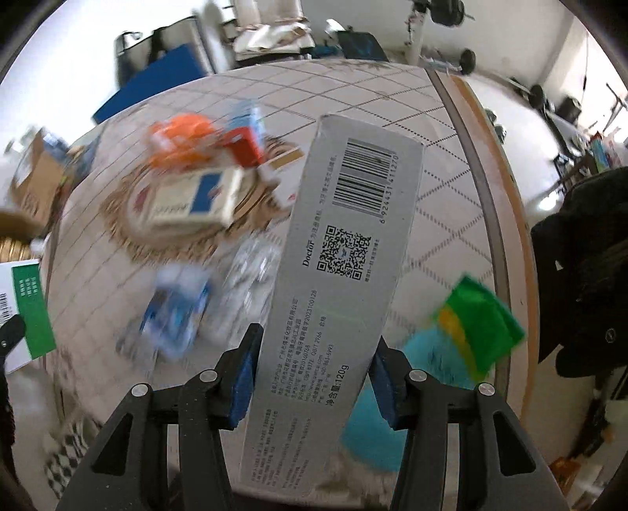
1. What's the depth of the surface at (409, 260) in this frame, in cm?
Approximately 22.9 centimetres.
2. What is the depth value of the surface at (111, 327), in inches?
The depth is 9.5 inches.
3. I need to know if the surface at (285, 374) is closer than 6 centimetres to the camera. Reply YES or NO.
NO
